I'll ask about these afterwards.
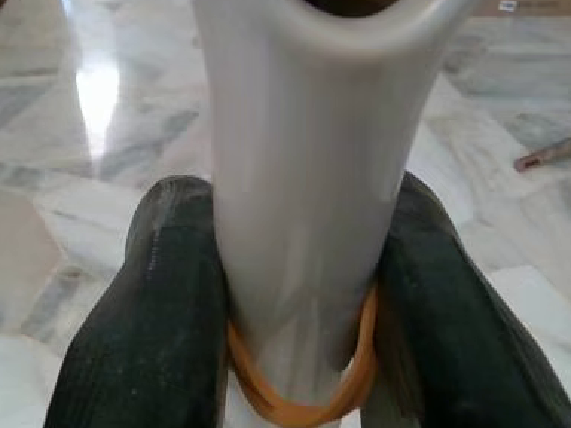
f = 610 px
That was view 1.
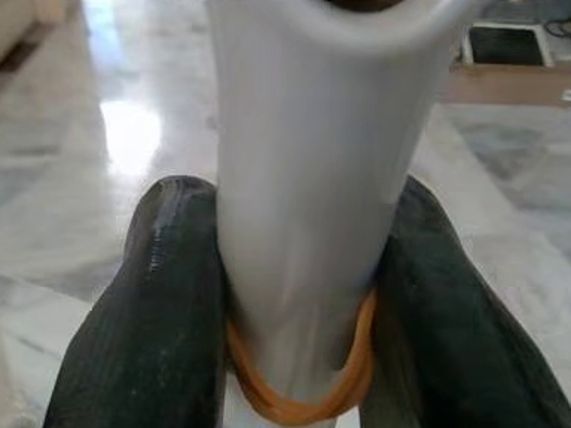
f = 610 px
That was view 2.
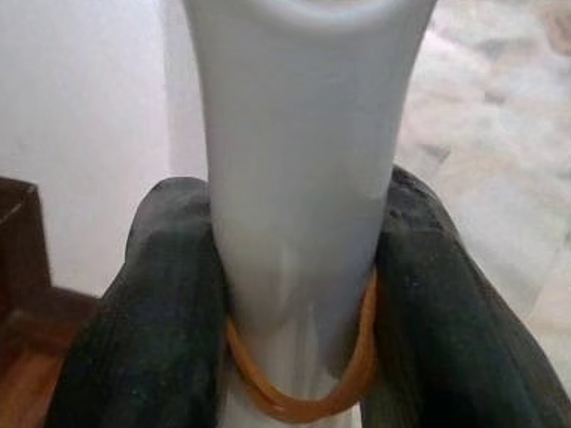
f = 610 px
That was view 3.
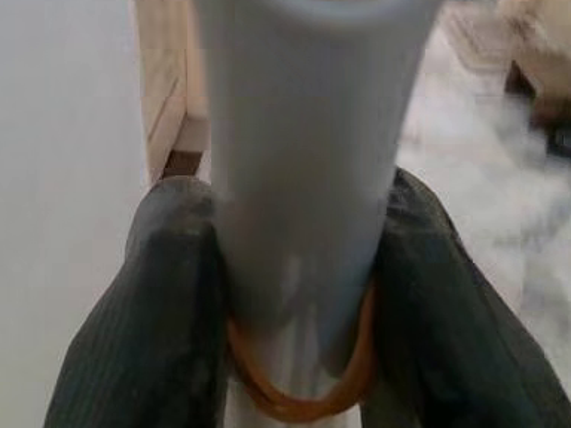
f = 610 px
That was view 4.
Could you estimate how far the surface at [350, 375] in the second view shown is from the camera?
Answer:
From where the picture was taken, the surface at [350, 375] in the second view shown is about 8.5 cm away.
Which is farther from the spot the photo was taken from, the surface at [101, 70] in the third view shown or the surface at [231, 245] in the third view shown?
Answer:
Comparing the surface at [101, 70] in the third view shown with the surface at [231, 245] in the third view shown, the object at greater depth is the surface at [101, 70] in the third view shown.
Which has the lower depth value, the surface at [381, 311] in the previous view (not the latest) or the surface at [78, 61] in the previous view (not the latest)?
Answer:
Measured from the camera, the closer of the surface at [381, 311] in the previous view (not the latest) and the surface at [78, 61] in the previous view (not the latest) is the surface at [381, 311] in the previous view (not the latest).
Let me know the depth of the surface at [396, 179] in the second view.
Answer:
From the look of it, the surface at [396, 179] in the second view is 7.2 cm from the camera.
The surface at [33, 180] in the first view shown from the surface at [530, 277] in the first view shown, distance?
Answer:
The real-world distance between the surface at [33, 180] in the first view shown and the surface at [530, 277] in the first view shown is approximately 99.4 cm.
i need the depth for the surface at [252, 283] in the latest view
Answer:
The camera is separated from the surface at [252, 283] in the latest view by 7.5 cm.
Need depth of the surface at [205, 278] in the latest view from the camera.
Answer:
The depth of the surface at [205, 278] in the latest view is 6.9 cm.
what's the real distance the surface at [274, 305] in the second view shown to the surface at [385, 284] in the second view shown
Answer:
The 3D distance between the surface at [274, 305] in the second view shown and the surface at [385, 284] in the second view shown comes to 1.5 cm.
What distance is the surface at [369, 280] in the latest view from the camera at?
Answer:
The camera sees the surface at [369, 280] in the latest view at a depth of 7.7 cm.
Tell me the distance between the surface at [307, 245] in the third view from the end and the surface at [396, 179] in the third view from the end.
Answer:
From the surface at [307, 245] in the third view from the end to the surface at [396, 179] in the third view from the end it is 1.4 cm.
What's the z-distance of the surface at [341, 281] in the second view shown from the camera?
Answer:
The z-distance from the camera to the surface at [341, 281] in the second view shown is 7.4 cm.
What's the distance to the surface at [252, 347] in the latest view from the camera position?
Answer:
The estimated depth of the surface at [252, 347] in the latest view from the camera is 7.8 cm.
